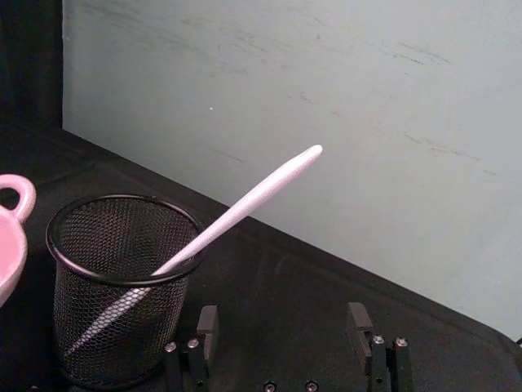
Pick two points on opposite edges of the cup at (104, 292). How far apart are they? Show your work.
Physical size ≈ 7.5 cm
Opposite edges: (54, 297), (186, 285)
Size in pixels = √((186 − 54)² + (297 − 285)²) = 133 px
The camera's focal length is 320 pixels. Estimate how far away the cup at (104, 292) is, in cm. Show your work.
Distance from the camera = focal length × physical size ÷ size in pixels = 320 × 7.5 ÷ 133 = 18.0 cm
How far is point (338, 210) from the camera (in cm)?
73.3
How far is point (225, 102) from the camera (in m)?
0.722
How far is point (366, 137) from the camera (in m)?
0.658
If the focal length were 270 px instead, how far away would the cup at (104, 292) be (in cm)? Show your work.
Distance from the camera = focal length × physical size ÷ size in pixels = 270 × 7.5 ÷ 133 = 15.2 cm
